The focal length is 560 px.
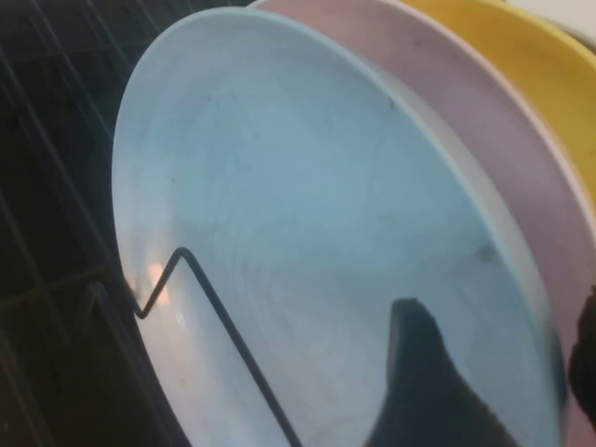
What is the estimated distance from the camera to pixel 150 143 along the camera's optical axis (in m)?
0.200

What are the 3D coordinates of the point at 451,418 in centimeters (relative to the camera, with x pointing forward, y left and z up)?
(7.1, -2.0, -2.4)

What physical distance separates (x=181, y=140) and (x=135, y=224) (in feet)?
0.146

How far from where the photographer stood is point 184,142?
196mm

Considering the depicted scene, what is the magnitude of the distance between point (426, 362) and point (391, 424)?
0.018 m

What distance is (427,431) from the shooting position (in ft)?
0.220

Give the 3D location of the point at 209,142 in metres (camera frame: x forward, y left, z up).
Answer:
(0.190, 0.028, 0.029)

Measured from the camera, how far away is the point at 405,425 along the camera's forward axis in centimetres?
6.9

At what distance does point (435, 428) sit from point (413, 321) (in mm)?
34

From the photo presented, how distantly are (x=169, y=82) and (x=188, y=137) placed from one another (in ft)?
0.074

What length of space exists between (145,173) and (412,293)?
0.112 metres

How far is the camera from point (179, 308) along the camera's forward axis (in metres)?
0.229

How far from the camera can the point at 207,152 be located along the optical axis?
0.193 meters

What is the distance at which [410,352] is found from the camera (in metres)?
0.090

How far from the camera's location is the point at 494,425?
6.9cm

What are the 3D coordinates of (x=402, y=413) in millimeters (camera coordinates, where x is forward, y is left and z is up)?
(72, -14, -23)

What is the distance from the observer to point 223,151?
187mm

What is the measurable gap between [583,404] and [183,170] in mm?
144
